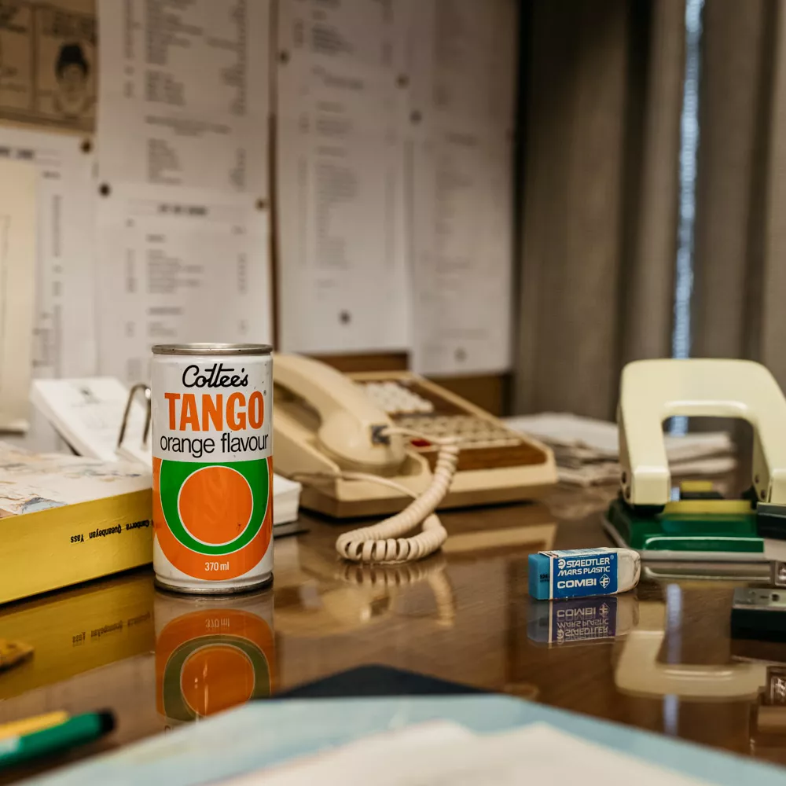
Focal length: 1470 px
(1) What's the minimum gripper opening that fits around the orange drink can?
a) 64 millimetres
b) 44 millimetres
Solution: a
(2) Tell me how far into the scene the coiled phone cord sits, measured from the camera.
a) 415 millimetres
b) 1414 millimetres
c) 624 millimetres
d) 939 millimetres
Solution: d
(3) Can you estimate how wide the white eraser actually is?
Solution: 27 millimetres.
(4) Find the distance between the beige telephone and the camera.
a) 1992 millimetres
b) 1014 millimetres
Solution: b
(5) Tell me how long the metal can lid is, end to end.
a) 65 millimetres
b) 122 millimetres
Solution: a
